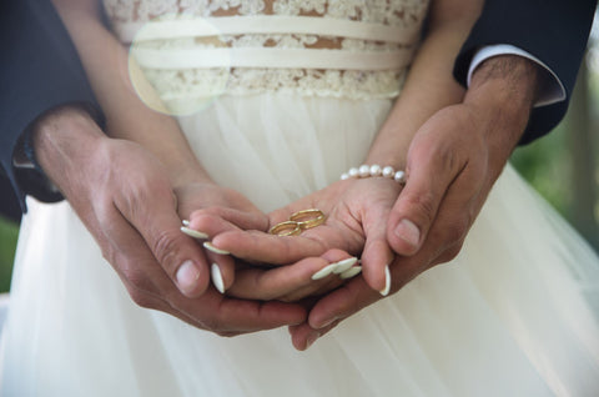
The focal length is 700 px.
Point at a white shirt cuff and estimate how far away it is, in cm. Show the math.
Pixel: (506, 49)
Edge pixels: (478, 50), (564, 94)
Size in the image = sqrt((564 - 478)^2 + (94 - 50)^2) = 97 px
True size: about 6.5 cm
Distance from the camera = focal length * true size / size in the image = 700 * 6.5 / 97 = 46.9 cm
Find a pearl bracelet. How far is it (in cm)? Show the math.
Pixel: (374, 172)
Edge pixels: (341, 175), (404, 175)
Size in the image = 404 - 341 = 63 px
True size: about 4.1 cm
Distance from the camera = focal length * true size / size in the image = 700 * 4.1 / 63 = 45.6 cm
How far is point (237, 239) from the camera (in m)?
0.358
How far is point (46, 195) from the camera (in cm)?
46.6
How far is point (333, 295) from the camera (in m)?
0.378
